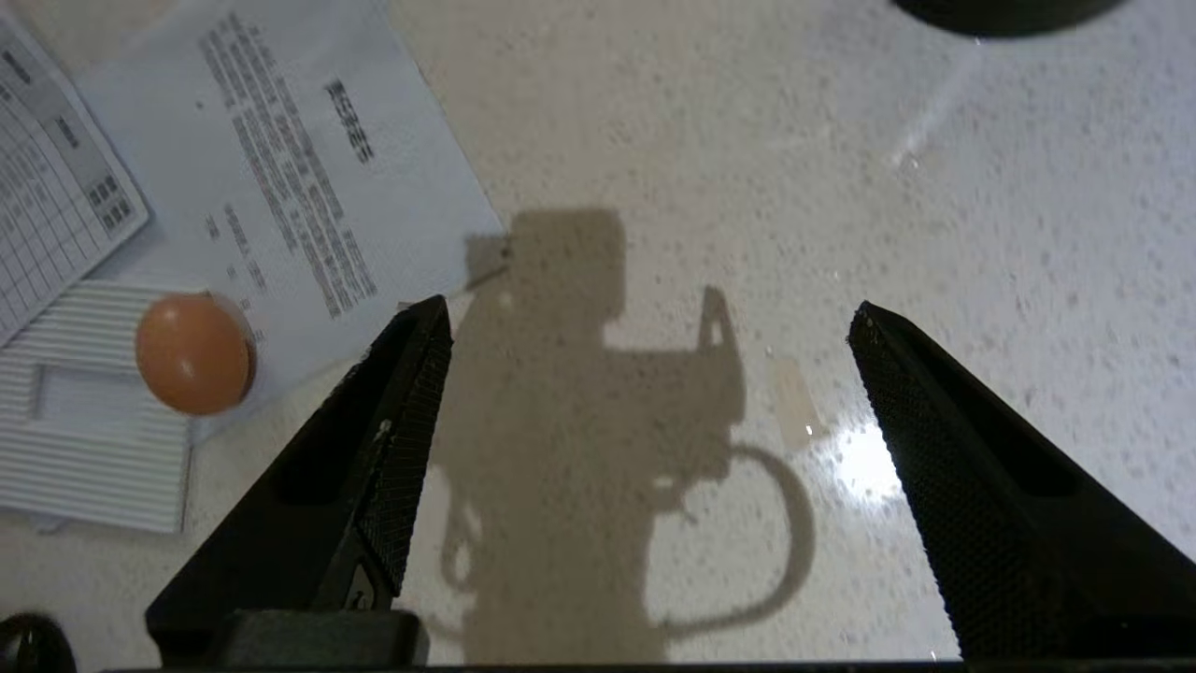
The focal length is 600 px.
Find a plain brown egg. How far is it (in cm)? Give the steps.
Pixel: (193, 352)
Endpoints: (196, 293), (196, 416)
Size in pixels = 416 - 293 = 123 px
True size ≈ 5.8 cm
Depth = focal length · true size / size in pixels = 600 · 5.8 / 123 = 28.3 cm
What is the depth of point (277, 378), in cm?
30.1
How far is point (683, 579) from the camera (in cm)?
26.0
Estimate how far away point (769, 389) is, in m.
0.255
